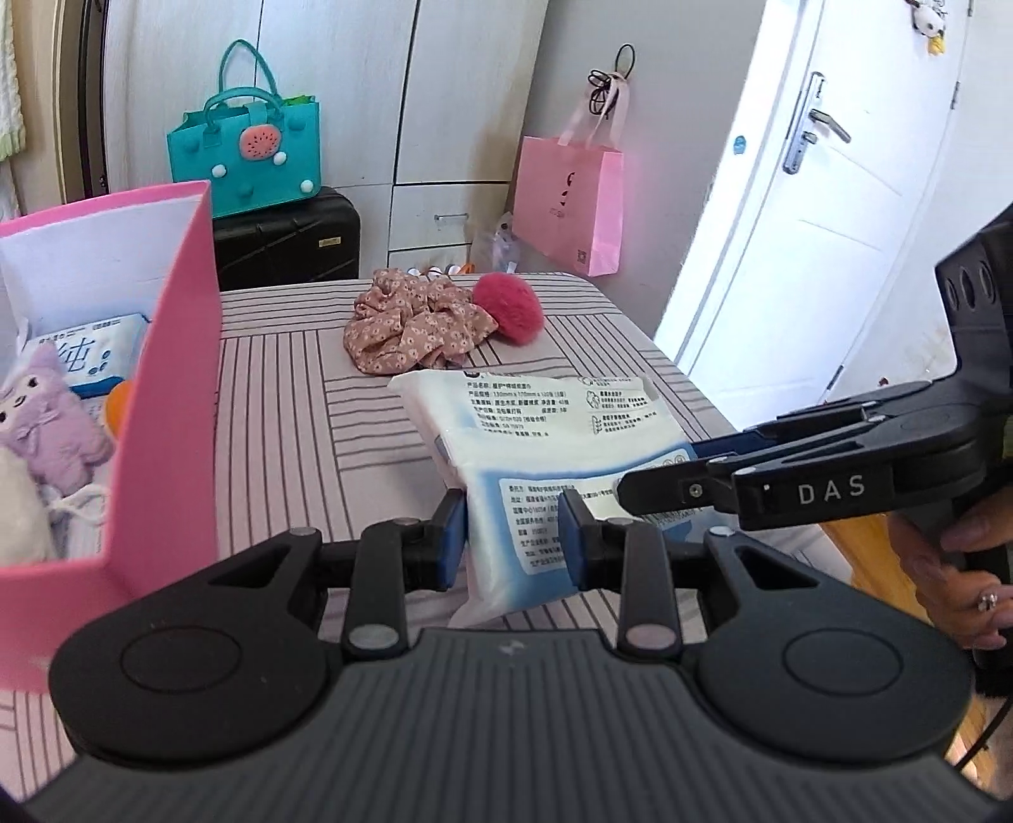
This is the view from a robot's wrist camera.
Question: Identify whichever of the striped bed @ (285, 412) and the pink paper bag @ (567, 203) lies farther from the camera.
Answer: The pink paper bag, it's more distant.

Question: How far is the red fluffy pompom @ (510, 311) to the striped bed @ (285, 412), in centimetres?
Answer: Best guess: 17.4 cm.

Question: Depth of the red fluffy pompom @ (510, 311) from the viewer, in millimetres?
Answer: It's about 346 mm away.

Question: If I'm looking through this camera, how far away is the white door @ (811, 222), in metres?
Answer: The depth is 0.832 m.

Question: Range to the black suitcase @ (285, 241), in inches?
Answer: Roughly 31.7 in.

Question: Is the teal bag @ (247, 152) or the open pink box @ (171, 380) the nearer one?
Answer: The open pink box, by the look of it.

